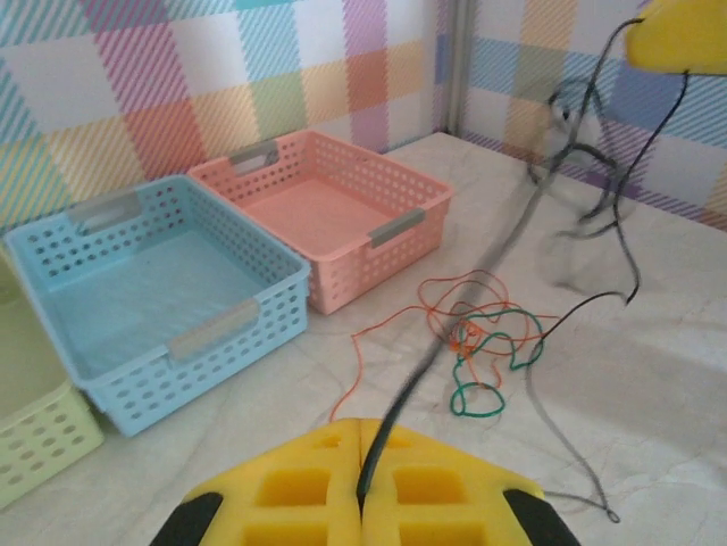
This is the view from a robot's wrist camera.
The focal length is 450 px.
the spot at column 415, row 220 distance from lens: 0.48 metres
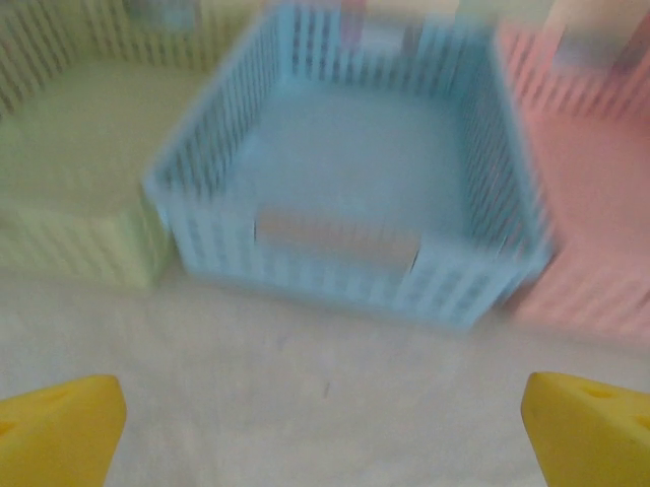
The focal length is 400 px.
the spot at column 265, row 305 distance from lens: 0.25 metres
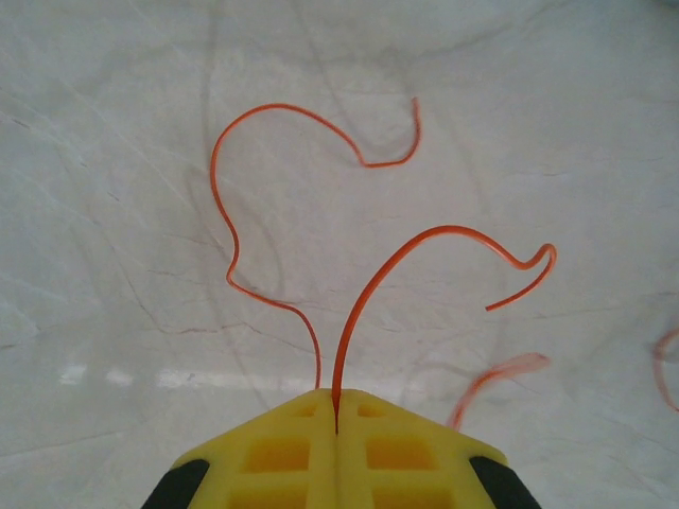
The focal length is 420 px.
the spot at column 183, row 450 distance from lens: 0.20 metres
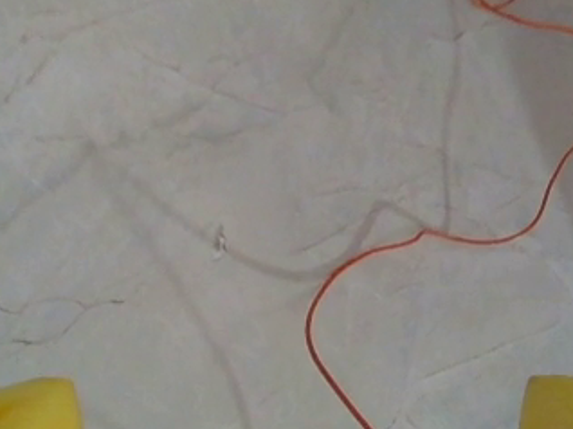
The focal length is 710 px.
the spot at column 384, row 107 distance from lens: 0.29 metres
